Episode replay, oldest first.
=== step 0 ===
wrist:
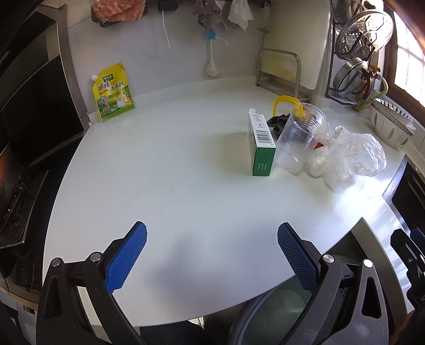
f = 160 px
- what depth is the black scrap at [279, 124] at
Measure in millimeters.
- about 256 millimetres
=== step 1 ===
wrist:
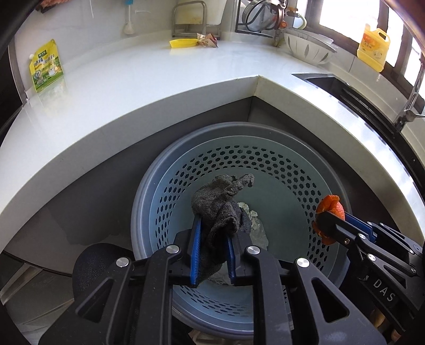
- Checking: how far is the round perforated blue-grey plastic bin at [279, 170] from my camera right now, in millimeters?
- about 263 millimetres
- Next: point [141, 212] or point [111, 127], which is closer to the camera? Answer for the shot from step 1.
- point [111, 127]
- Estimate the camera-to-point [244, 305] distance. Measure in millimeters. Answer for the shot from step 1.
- about 166 millimetres
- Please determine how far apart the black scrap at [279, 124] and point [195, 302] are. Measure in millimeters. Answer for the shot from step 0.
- about 283 millimetres
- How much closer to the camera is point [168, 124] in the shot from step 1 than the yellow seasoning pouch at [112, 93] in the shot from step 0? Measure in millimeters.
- 243 millimetres
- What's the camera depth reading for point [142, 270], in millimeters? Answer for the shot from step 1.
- about 67 millimetres
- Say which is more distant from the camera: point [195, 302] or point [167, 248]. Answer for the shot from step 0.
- point [167, 248]
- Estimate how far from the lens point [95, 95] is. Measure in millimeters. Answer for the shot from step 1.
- about 147 millimetres
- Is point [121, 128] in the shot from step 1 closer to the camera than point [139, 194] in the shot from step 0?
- yes
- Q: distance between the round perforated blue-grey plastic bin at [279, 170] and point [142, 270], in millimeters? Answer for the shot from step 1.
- about 254 millimetres
